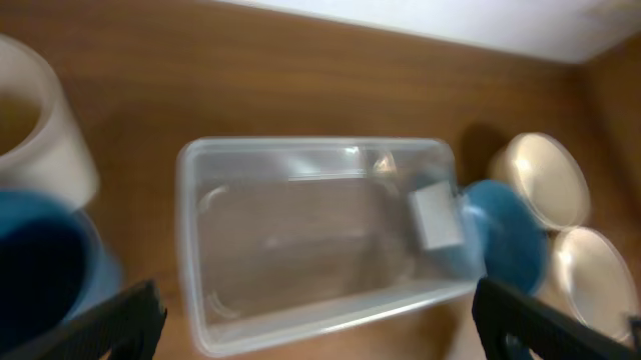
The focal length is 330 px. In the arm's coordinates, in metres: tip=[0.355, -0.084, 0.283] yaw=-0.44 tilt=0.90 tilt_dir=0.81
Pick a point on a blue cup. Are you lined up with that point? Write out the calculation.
Blue cup: pixel (61, 273)
Going straight down, the gripper lands at: (217, 306)
Gap right in the image ≈ -0.145 m
Gap up in the image ≈ 0.027 m
Image right, in the arm's axes = (cos(yaw), sin(yaw)) = (cos(-0.44), sin(-0.44)) = (0.905, -0.426)
Image up, in the arm's axes = (-sin(yaw), cos(yaw)) = (0.426, 0.905)
Move = gap right * image right + gap up * image up = -0.145 * (0.905, -0.426) + 0.027 * (0.426, 0.905) = (-0.120, 0.086) m
New position = tip + move = (0.355, -0.084) + (-0.120, 0.086) = (0.235, 0.002) m
Length of the move = sqrt((-0.120)^2 + 0.086^2) = 0.148 m
Lined up (within 0.02 m)? 0.148 >= 0.02, so no
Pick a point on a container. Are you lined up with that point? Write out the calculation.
Container: pixel (307, 263)
Going straight down, the gripper lands at: (217, 306)
Gap right in the image ≈ 0.101 m
Gap up in the image ≈ 0.052 m
Image right, in the arm's axes = (cos(yaw), sin(yaw)) = (cos(-0.44), sin(-0.44)) = (0.905, -0.426)
Image up, in the arm's axes = (-sin(yaw), cos(yaw)) = (0.426, 0.905)
Move = gap right * image right + gap up * image up = 0.101 * (0.905, -0.426) + 0.052 * (0.426, 0.905) = (0.114, 0.004) m
New position = tip + move = (0.355, -0.084) + (0.114, 0.004) = (0.469, -0.080) m
Length of the move = sqrt(0.114^2 + 0.004^2) = 0.114 m
Lined up (within 0.02 m)? 0.114 >= 0.02, so no
